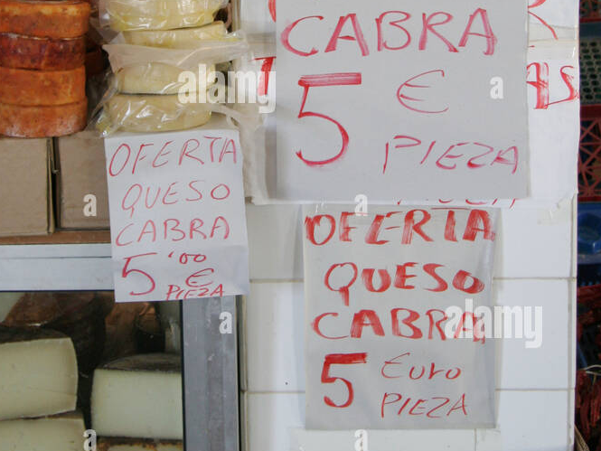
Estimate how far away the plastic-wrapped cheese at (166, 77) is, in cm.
152.3
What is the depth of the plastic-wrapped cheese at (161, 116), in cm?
153.3
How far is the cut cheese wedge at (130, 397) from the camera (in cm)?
172.9
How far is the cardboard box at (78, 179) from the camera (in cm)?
161.1
